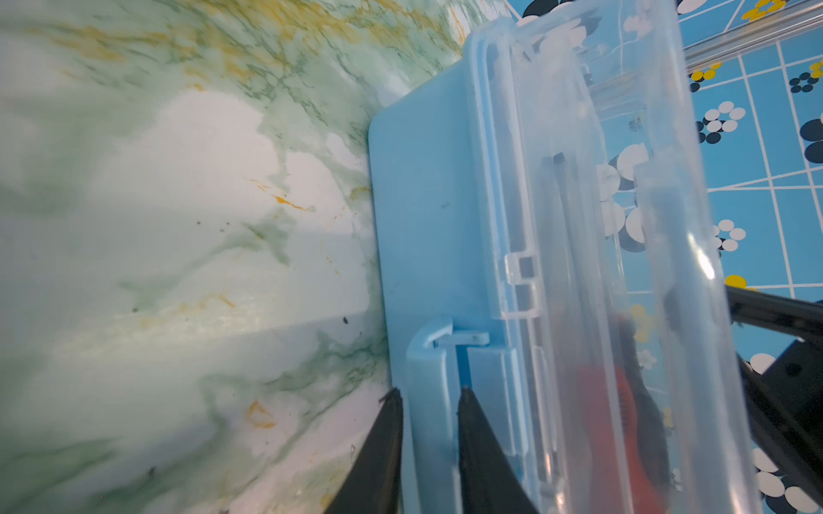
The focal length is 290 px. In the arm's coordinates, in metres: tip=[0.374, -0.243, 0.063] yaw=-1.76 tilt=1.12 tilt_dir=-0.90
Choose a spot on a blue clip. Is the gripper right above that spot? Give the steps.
Blue clip: at (430, 356)
Going straight down, the gripper lands at: (333, 388)
Offset right in the image ≈ -0.007 m (as if seen from straight overhead; perspective puts the point's pixel right of the landing spot)
Offset up in the image ≈ 0.014 m
Image right, in the arm's axes = (cos(yaw), sin(yaw)) = (cos(-1.76), sin(-1.76)) = (-0.188, -0.982)
Image up, in the arm's axes = (-sin(yaw), cos(yaw)) = (0.982, -0.188)
Move = offset right · image right + offset up · image up = -0.007 · (-0.188, -0.982) + 0.014 · (0.982, -0.188) = (0.015, 0.004) m
Goal = tip + move = (0.374, -0.243) + (0.015, 0.004) = (0.389, -0.239) m
Length of the move = √(0.015² + 0.004²) = 0.016 m
Lined up (within 0.02 m)? 0.016 < 0.02, so yes
